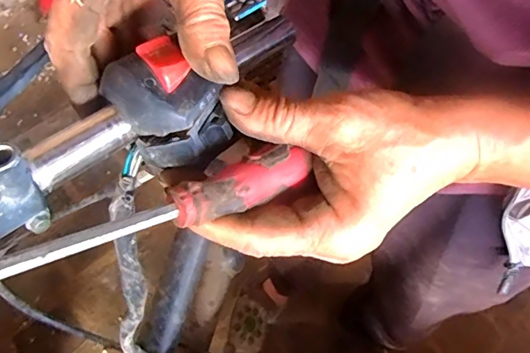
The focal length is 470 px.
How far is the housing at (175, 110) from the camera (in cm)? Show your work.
Endpoints: (137, 48), (210, 161)
Physical size ≈ 6.5 cm
Apparent size = √((210 − 137)² + (161 − 48)²) = 135 px
Distance = focal length × physical size ÷ apparent size = 470 × 6.5 ÷ 135 = 22.6 cm
